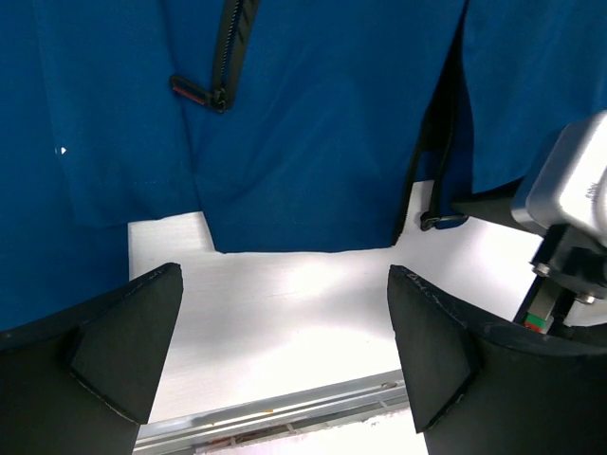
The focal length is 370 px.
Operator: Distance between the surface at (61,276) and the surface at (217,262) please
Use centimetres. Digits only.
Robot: 9.6
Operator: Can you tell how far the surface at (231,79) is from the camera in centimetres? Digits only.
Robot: 19.5
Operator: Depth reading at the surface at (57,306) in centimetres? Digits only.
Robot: 22.9
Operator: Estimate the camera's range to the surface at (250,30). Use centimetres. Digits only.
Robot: 19.1
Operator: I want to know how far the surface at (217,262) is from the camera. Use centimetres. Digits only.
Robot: 26.3
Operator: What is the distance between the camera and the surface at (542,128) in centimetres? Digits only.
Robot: 28.7
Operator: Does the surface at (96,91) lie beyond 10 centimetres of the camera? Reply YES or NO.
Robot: YES.
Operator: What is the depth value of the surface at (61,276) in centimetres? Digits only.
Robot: 22.5
